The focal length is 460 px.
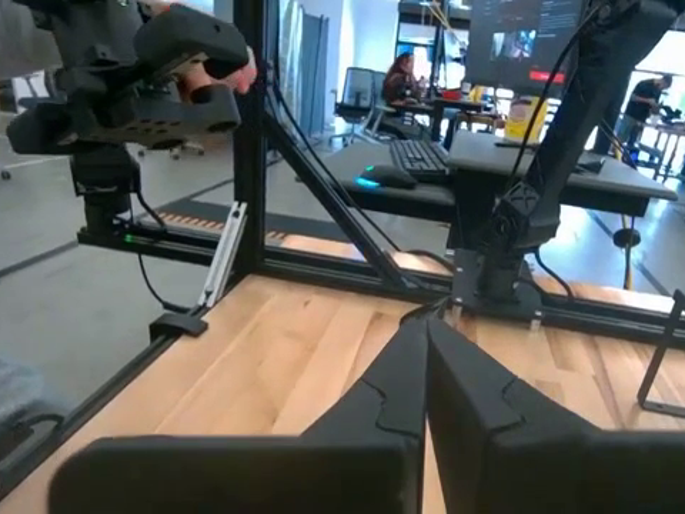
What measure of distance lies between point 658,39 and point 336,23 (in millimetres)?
4728

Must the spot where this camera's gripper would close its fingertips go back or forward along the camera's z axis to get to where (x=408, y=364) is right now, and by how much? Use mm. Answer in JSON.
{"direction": "back", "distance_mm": 29}

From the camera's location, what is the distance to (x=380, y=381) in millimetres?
72

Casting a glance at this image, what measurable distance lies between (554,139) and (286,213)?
269.3cm

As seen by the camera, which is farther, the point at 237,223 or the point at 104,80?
the point at 237,223

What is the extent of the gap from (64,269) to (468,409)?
2.833 metres

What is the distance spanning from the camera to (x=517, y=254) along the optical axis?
0.602m

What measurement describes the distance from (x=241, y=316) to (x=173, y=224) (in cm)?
29.9

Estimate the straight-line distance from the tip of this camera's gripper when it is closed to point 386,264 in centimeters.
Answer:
53.9

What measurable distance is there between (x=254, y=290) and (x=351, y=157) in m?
0.656

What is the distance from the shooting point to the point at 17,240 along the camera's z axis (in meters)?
2.805

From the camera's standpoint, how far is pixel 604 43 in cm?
44.6

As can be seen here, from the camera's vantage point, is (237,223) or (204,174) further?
(204,174)

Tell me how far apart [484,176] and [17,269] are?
2466 mm

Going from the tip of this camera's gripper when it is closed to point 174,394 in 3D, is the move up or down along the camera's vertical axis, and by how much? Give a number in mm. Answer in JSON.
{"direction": "down", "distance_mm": 110}

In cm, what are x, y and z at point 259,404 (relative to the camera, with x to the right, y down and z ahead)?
(-7.7, 13.8, 44.0)

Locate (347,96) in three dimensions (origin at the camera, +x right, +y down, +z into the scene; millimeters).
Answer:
(62, -1597, 4616)

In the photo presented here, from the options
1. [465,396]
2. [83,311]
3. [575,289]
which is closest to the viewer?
[465,396]

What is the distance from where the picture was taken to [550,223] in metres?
0.569

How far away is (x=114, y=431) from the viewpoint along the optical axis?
399 mm

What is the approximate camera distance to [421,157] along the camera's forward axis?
1.166m

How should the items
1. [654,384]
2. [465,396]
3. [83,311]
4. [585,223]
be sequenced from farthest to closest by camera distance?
1. [585,223]
2. [83,311]
3. [654,384]
4. [465,396]

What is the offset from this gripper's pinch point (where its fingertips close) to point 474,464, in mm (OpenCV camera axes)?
(0, 12, -41)

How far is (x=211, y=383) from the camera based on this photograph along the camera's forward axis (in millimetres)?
465

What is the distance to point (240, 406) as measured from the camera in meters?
0.437

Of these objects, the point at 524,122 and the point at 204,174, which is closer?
the point at 524,122

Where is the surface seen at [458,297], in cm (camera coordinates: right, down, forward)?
(16.0, 5.5, 62.1)
